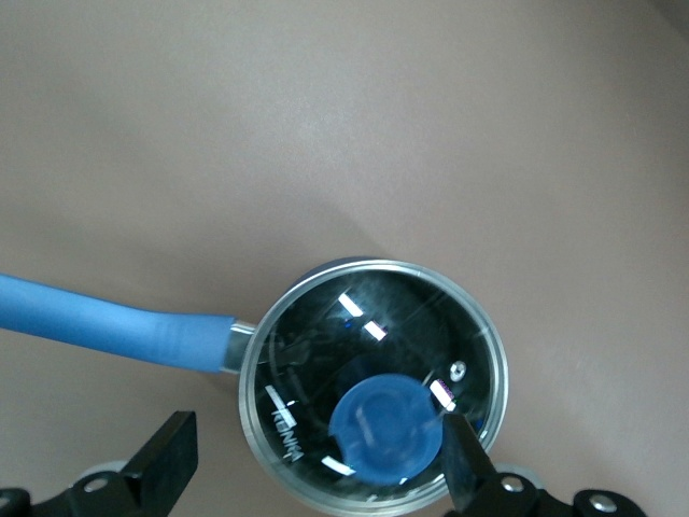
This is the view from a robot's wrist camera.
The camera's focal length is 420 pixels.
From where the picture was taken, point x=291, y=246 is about 335 millimeters away.
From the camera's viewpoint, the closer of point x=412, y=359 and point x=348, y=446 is point x=348, y=446.
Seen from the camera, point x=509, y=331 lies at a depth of 355 millimeters.
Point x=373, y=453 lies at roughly 219 millimeters from the camera.
